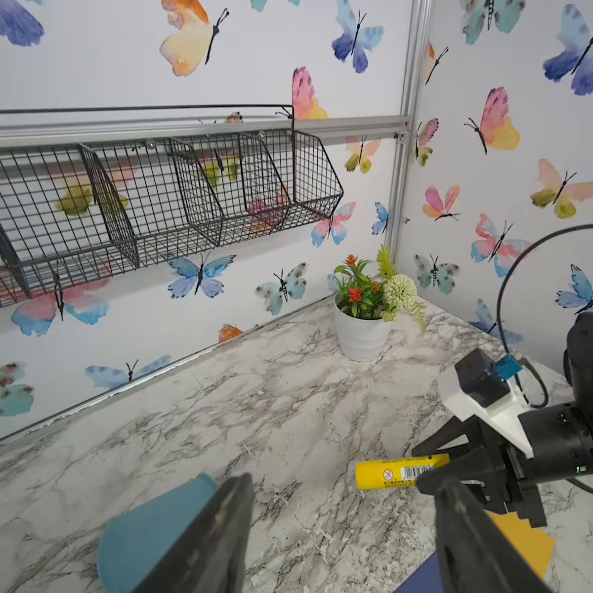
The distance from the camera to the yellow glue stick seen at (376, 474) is 31 centimetres.
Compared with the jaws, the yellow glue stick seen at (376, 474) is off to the right.
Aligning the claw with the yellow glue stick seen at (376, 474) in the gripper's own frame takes 3 centimetres to the right and 19 centimetres down.
